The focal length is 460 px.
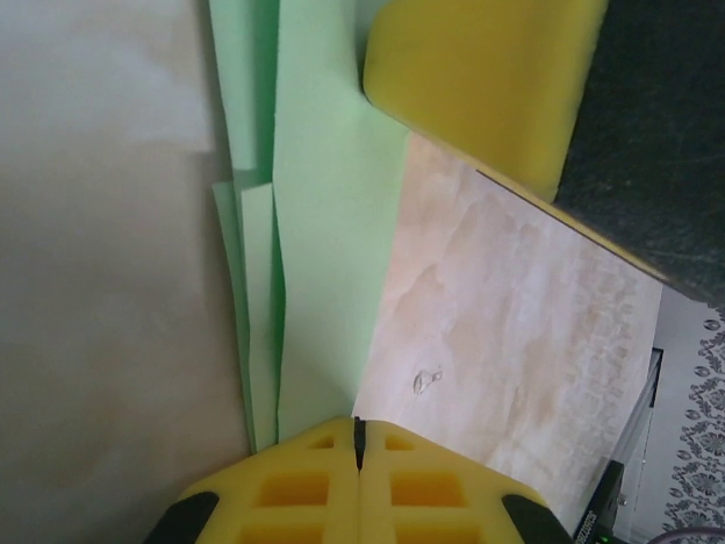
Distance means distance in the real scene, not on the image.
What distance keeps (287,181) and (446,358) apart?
78 millimetres

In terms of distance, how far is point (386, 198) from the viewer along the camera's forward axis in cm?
8.6

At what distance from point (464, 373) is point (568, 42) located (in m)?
0.103

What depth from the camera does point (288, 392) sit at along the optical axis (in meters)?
0.078

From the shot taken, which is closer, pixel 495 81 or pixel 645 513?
pixel 495 81

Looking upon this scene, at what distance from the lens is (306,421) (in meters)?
0.083

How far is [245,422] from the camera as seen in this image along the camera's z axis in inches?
3.00

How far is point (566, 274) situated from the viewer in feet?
0.659

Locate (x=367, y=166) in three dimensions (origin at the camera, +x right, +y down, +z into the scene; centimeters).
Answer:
(0.1, -1.8, 8.1)

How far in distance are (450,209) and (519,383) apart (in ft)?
0.311

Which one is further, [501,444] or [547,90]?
[501,444]

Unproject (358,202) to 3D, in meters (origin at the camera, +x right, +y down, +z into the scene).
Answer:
(-0.001, -0.012, 0.081)

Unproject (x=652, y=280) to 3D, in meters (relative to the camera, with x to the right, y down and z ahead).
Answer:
(0.251, 0.008, 0.396)

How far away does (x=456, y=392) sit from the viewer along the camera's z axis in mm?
136

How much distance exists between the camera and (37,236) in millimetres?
49

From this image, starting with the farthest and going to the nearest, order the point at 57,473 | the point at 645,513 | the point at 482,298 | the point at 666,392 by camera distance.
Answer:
the point at 645,513 > the point at 666,392 > the point at 482,298 > the point at 57,473

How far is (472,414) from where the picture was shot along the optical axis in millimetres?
148

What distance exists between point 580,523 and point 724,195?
14.36 inches

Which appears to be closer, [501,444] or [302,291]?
[302,291]

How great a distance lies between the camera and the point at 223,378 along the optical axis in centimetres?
7.1

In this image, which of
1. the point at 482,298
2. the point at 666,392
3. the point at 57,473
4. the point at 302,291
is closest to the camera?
the point at 57,473

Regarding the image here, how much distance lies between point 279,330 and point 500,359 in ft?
0.347

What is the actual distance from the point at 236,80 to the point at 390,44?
24mm
